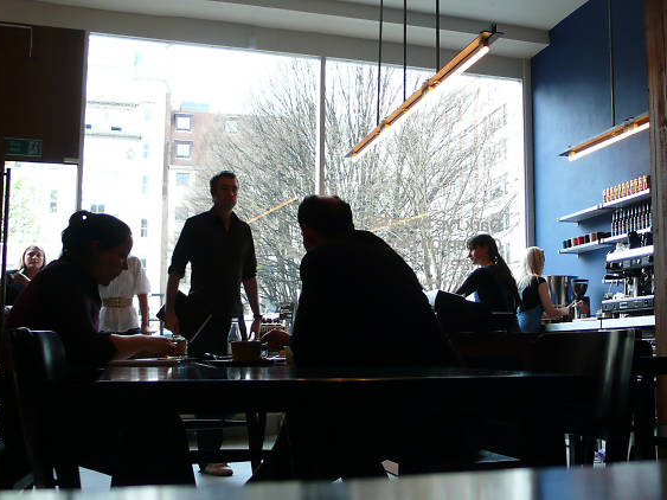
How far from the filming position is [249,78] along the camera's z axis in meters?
7.79

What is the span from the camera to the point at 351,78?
8100 millimetres

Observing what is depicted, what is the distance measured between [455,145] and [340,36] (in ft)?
5.60

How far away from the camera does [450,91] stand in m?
8.48

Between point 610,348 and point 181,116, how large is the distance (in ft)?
20.5

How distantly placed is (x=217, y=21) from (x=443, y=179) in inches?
113

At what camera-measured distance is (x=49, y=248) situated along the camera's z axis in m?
6.88

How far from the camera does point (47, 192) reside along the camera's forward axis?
6.92m

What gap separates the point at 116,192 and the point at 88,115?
0.79 metres

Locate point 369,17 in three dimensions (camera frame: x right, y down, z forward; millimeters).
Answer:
(354, -2323, 7623)

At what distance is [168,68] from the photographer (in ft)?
24.7

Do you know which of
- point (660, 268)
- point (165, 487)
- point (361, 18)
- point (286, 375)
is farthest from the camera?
point (361, 18)

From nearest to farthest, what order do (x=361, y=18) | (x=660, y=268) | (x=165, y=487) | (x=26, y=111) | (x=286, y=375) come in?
1. (x=165, y=487)
2. (x=286, y=375)
3. (x=660, y=268)
4. (x=26, y=111)
5. (x=361, y=18)

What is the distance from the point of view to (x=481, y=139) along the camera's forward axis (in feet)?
27.9

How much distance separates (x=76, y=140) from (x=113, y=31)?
175 cm

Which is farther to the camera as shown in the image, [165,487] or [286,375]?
[286,375]

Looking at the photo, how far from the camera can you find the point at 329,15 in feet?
24.6

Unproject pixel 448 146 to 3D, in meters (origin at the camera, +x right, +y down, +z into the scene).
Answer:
(1.25, -1.13, 8.33)

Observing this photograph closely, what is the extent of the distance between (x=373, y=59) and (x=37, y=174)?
3614 mm

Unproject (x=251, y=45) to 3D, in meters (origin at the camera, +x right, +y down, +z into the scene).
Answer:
(-0.83, -2.07, 7.70)

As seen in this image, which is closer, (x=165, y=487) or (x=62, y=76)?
(x=165, y=487)

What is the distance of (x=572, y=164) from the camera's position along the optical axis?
7.92m

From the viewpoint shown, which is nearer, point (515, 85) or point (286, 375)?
point (286, 375)
